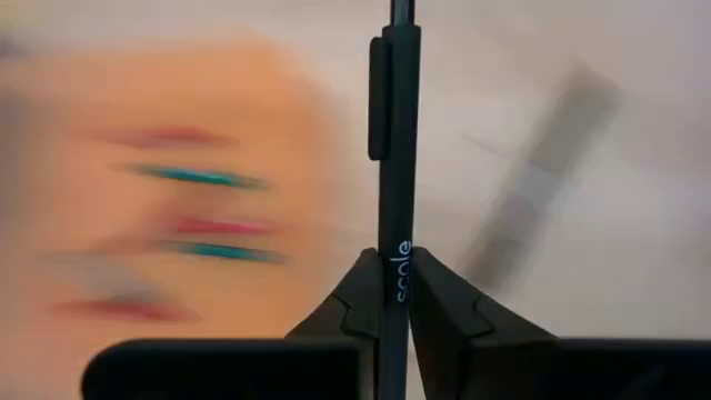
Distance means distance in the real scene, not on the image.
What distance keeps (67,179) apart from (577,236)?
13.72 inches

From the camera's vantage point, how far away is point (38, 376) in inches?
9.92

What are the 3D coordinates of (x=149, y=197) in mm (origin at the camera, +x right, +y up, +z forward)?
(-147, 4, 253)

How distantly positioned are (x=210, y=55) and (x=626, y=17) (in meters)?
0.266

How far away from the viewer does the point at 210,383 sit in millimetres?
36

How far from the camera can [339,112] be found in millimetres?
233

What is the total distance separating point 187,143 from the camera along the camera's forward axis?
25.2cm

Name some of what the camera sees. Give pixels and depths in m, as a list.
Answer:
- black pen (397,167): 0.089 m
- clip (378,100): 0.087 m

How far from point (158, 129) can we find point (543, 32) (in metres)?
0.264

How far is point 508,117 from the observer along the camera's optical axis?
0.697ft

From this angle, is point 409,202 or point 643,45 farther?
point 643,45

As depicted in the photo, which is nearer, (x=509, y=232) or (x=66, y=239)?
(x=509, y=232)

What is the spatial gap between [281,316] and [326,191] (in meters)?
0.083

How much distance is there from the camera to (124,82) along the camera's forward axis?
269 mm

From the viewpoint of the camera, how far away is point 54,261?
0.261m

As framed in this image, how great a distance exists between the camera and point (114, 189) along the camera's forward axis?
0.848ft

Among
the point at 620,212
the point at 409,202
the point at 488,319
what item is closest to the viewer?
the point at 488,319

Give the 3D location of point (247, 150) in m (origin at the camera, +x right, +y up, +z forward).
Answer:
(-0.074, 0.035, 0.243)
